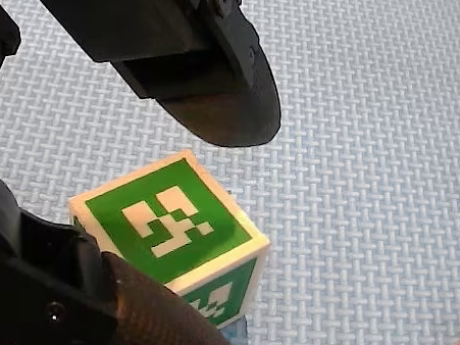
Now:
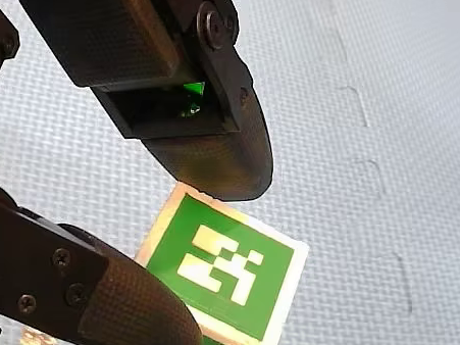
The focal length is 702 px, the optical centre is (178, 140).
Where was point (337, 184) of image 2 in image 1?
out of view
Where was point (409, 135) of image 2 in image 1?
out of view
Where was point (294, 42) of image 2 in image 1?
out of view
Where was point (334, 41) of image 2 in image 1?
out of view
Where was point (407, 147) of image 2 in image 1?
out of view
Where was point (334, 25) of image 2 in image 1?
out of view
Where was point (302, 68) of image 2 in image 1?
out of view
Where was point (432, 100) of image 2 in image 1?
out of view
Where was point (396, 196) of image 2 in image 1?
out of view
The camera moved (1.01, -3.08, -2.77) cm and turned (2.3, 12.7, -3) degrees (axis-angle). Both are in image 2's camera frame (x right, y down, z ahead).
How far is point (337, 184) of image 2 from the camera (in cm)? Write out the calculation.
Match in image 1: out of view, so can't triangulate
Depth by eye ~ 30.6 cm
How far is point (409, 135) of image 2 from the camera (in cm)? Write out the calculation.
Match in image 1: out of view, so can't triangulate
Depth by eye ~ 35.1 cm
